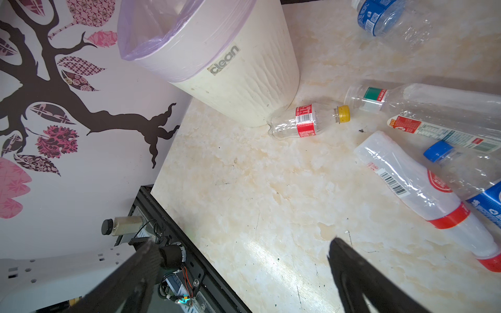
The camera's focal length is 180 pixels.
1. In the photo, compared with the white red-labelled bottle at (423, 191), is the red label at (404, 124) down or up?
up
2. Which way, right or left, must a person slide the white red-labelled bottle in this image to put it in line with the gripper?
left
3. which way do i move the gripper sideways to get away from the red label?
left
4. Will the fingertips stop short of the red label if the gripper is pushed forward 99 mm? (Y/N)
Y
